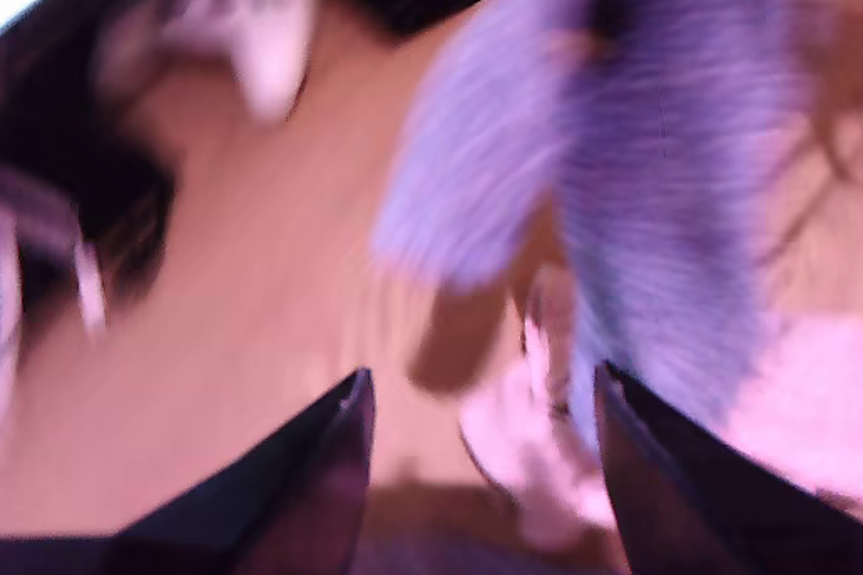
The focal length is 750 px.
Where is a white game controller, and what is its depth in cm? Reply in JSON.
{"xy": [250, 10], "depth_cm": 48.7}
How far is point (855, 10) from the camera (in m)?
0.487
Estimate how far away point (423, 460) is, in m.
0.339
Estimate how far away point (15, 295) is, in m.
0.405
